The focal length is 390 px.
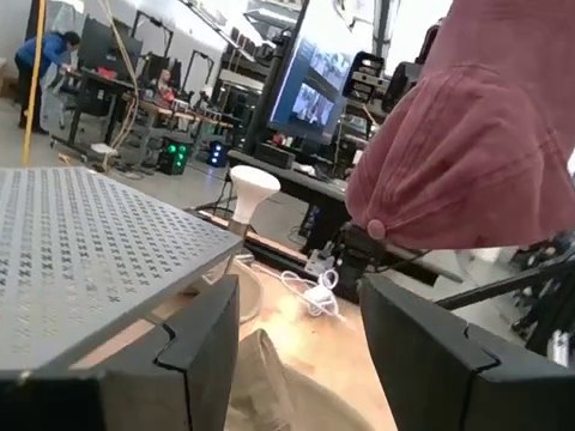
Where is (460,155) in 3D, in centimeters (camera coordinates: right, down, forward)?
(12.4, -4.3, 28.7)

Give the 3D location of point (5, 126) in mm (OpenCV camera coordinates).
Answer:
(-3404, -1077, 4441)

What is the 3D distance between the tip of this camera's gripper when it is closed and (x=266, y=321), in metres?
0.459

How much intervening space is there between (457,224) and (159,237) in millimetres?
236

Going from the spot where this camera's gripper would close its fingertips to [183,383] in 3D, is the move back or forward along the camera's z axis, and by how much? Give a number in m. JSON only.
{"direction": "back", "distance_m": 0.054}

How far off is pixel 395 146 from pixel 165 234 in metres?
0.209

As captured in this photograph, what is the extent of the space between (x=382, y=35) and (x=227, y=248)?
458.8 centimetres

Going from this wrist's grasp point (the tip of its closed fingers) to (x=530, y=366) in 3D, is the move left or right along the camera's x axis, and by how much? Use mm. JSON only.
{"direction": "right", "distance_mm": 33}

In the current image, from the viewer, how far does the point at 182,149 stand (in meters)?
5.196

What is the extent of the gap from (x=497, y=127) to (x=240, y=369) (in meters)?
0.292

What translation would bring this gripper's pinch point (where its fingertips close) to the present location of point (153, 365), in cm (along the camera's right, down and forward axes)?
(-2.3, 0.3, -5.2)

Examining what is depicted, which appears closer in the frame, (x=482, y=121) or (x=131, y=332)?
(x=482, y=121)

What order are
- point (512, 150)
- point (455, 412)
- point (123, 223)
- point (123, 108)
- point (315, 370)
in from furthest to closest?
point (123, 108) > point (315, 370) > point (123, 223) > point (512, 150) > point (455, 412)

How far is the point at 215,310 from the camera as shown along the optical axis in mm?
79

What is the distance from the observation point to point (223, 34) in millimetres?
5485

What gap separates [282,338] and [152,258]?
29.0 cm

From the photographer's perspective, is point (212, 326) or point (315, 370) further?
point (315, 370)

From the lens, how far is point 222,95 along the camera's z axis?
18.065 ft

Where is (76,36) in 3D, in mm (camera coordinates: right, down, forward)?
(-2366, -2003, 4179)

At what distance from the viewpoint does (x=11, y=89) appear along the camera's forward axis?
5.642m

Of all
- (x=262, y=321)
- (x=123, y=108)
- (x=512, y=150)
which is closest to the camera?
(x=512, y=150)

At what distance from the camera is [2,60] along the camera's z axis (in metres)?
5.487

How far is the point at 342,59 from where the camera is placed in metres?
1.543

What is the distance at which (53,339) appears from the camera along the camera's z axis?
160mm

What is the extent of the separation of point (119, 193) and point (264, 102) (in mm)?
879

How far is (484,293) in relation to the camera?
0.724 metres
